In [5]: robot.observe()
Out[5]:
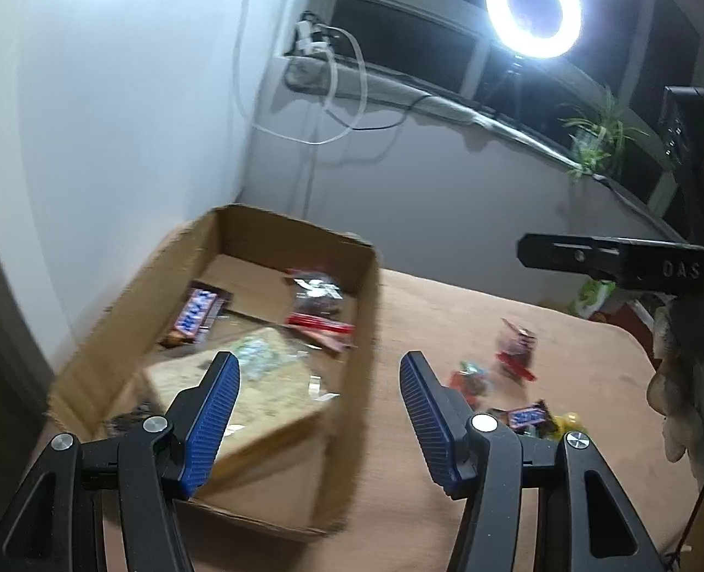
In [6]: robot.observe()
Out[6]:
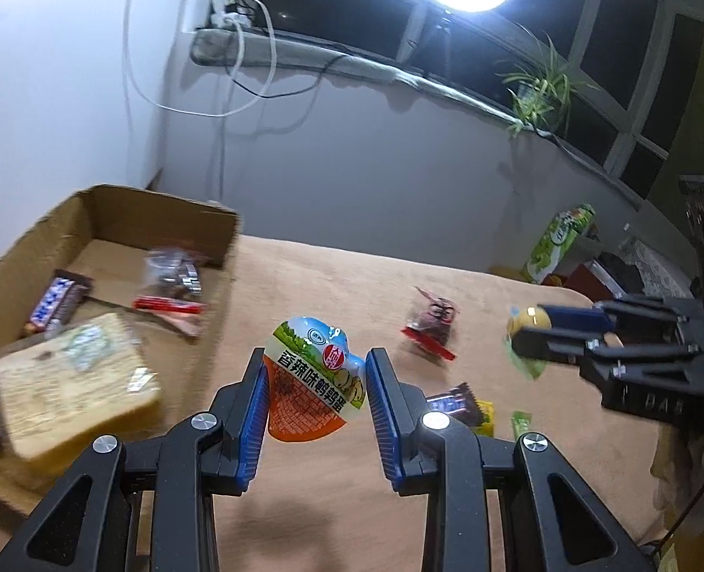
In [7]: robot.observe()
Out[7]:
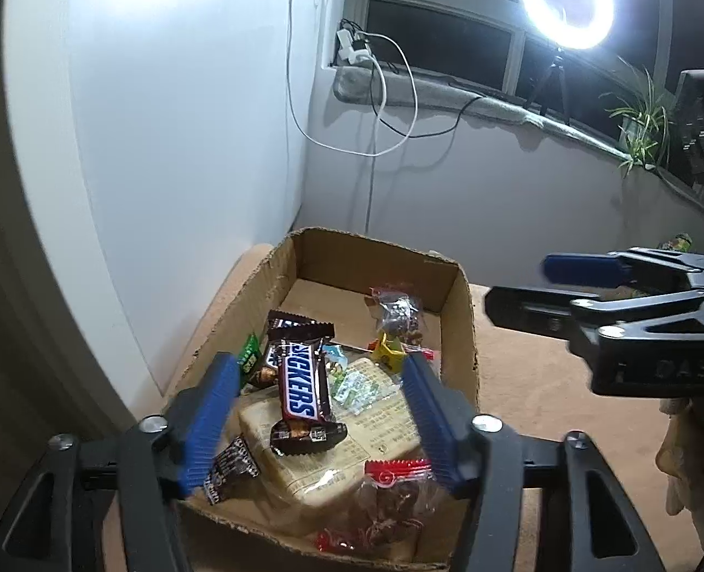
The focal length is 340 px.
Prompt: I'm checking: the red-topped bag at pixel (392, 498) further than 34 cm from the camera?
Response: no

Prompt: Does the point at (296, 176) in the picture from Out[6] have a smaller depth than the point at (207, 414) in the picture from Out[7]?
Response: no

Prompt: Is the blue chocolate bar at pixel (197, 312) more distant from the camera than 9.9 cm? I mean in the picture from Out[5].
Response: yes

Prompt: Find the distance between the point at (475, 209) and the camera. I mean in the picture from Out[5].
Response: 80 cm

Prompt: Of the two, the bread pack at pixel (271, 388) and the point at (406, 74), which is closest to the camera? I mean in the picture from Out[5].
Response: the bread pack at pixel (271, 388)

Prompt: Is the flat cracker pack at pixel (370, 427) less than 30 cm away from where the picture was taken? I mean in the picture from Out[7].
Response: yes

